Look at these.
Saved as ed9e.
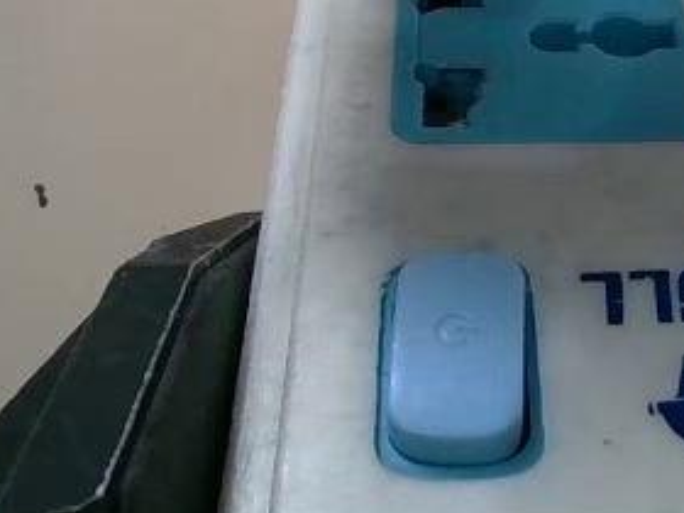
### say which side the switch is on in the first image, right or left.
right

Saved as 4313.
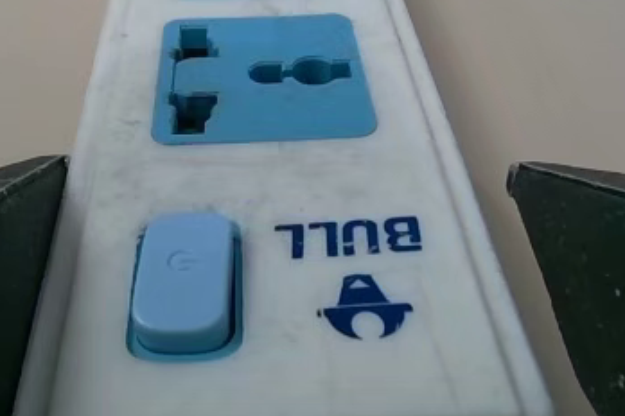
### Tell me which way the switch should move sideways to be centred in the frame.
right

